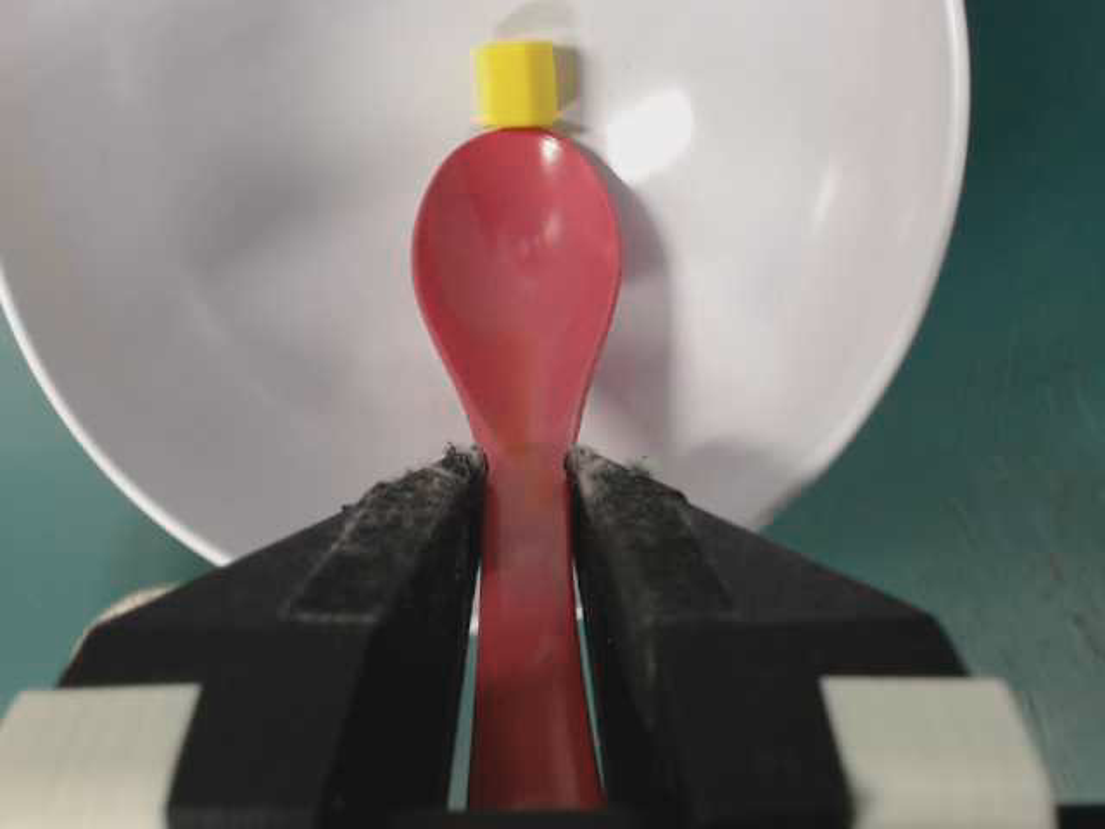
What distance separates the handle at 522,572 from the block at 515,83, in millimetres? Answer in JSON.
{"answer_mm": 98}
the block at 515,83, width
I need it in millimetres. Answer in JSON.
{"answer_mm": 14}
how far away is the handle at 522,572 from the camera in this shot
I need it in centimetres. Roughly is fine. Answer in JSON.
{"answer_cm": 15}
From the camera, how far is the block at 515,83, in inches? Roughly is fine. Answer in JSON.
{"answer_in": 8}
